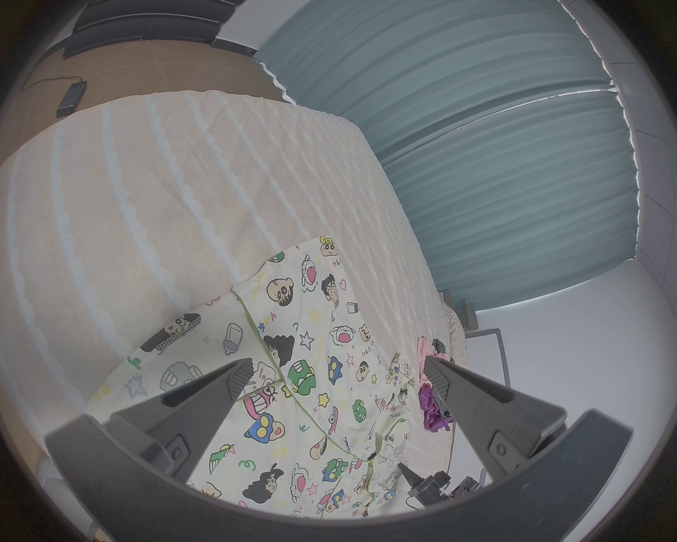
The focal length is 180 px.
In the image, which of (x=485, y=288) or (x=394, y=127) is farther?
(x=485, y=288)

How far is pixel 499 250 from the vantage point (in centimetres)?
124.4

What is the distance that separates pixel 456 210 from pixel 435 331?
3.124 ft

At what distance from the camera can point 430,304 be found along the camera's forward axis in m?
0.984

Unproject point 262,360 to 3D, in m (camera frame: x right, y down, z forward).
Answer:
(-0.092, 0.111, 0.201)

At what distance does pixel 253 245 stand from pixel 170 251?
0.110m

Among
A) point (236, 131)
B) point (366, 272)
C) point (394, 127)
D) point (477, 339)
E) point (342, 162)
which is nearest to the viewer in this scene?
point (236, 131)

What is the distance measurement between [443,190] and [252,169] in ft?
4.589

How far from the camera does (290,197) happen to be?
328 mm

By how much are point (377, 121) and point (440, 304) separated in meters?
1.463

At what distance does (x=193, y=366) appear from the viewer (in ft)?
0.463

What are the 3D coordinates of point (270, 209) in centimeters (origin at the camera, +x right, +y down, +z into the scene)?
(-11.1, -10.2, 28.5)

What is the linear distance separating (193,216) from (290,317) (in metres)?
0.187

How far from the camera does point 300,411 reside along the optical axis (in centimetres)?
21.4

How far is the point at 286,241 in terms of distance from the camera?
29.4cm

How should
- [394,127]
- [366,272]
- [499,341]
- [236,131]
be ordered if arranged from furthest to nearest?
[499,341], [394,127], [366,272], [236,131]

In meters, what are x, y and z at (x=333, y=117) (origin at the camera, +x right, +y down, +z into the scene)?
(-0.020, -0.700, 0.683)

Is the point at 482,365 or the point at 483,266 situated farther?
the point at 483,266

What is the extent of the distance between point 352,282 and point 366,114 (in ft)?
4.517

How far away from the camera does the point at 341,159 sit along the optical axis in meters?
0.570

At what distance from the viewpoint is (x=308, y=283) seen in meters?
0.300

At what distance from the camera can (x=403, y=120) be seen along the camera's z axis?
102.4 centimetres

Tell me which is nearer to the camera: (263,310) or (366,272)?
(263,310)
